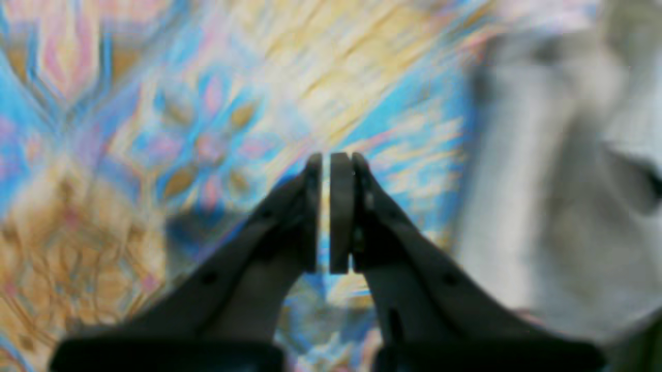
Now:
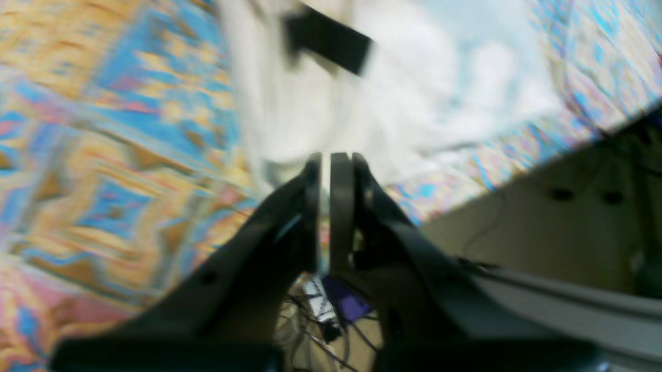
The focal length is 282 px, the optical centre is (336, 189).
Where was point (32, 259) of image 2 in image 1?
hidden
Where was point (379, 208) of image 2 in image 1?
on the gripper
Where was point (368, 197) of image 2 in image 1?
on the gripper
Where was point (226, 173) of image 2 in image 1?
hidden
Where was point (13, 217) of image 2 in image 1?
hidden
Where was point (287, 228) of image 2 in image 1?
on the gripper
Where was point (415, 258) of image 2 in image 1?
on the gripper
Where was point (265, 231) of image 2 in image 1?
on the gripper
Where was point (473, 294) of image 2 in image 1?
on the gripper
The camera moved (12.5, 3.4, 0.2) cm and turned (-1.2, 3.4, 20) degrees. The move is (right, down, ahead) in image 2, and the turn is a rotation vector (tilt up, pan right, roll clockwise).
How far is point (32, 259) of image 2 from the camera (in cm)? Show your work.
In image 1: hidden, so can't triangulate
Depth ≈ 15.0 cm
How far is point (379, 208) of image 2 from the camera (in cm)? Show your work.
In image 1: it moves with the camera, so can't triangulate
Depth ≈ 8.7 cm
